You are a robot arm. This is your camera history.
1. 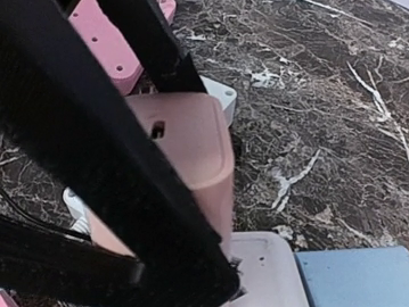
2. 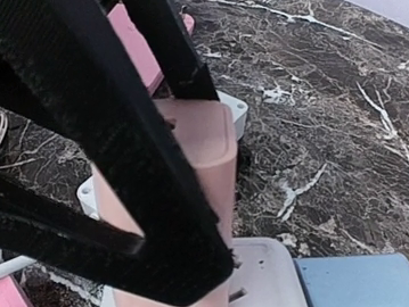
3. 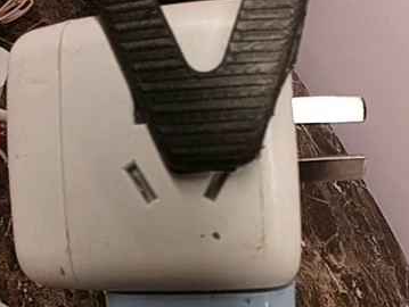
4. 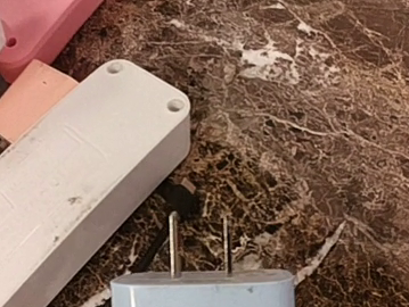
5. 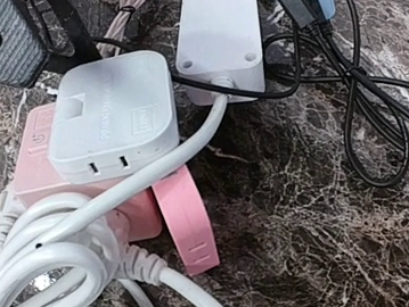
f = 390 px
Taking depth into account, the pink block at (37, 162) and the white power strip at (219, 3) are 15.3 centimetres apart.
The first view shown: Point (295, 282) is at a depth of 9.5 centimetres.
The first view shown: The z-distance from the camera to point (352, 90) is 35.9 centimetres.
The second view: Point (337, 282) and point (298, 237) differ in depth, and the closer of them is point (337, 282).
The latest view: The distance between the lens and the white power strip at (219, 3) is 24.4 centimetres.
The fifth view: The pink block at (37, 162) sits 16.9 centimetres from the camera.
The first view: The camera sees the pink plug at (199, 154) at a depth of 6.6 centimetres.
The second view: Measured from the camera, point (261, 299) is 9.1 centimetres away.
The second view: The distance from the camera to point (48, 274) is 27.2 centimetres.
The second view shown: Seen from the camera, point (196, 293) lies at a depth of 6.7 centimetres.
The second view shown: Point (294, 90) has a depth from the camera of 38.8 centimetres.
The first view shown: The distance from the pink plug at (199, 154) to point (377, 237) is 25.2 centimetres.
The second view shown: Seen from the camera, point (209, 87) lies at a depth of 10.4 centimetres.
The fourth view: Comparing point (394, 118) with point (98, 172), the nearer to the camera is point (98, 172).
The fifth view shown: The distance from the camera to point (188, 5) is 25.0 centimetres.
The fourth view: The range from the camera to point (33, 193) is 13.6 centimetres.
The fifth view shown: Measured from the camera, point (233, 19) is 23.3 centimetres away.
